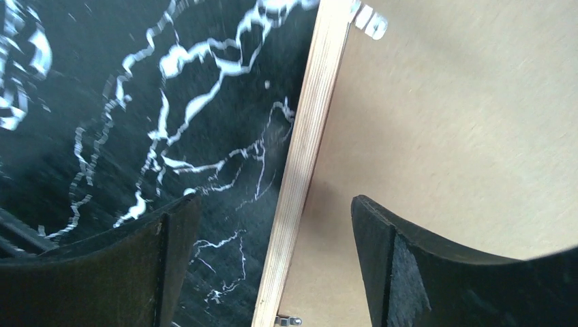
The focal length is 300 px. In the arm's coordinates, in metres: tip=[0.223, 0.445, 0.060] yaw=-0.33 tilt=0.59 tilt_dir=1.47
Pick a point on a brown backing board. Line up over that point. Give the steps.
Brown backing board: pixel (332, 25)
Where the gripper would land: (282, 182)
Offset right in the image ≈ 0.026 m
Offset up in the image ≈ 0.084 m
Image right, in the arm's axes = (cos(yaw), sin(yaw)) = (cos(-0.33), sin(-0.33)) = (0.946, -0.324)
Image up, in the arm's axes = (-sin(yaw), cos(yaw)) = (0.324, 0.946)
Move = offset right * image right + offset up * image up = 0.026 * (0.946, -0.324) + 0.084 * (0.324, 0.946) = (0.052, 0.071) m
Goal = tip + move = (0.223, 0.445) + (0.052, 0.071) = (0.275, 0.516) m
Length of the move = sqrt(0.052^2 + 0.071^2) = 0.088 m
Lined up before the move (within 0.02 m)? 0.088 >= 0.02, so no
